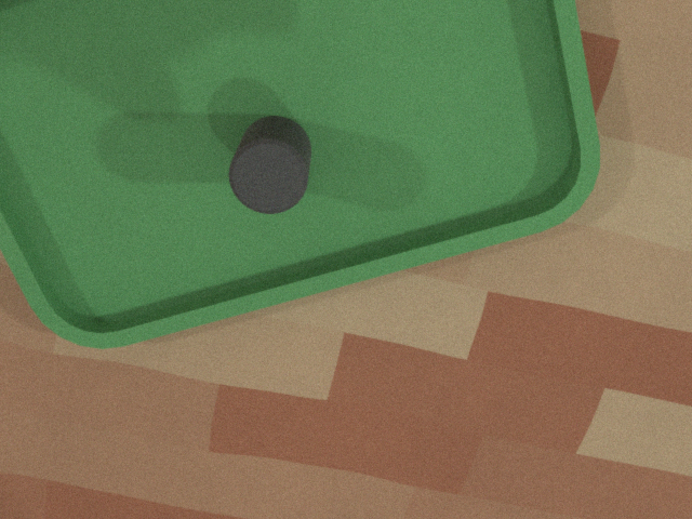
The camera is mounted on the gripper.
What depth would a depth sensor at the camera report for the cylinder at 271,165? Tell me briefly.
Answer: Somewhere near 24.2 centimetres.
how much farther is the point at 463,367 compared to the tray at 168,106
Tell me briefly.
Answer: 4.5 centimetres, approximately.
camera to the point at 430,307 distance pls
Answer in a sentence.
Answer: The point at 430,307 sits about 30.2 centimetres away.
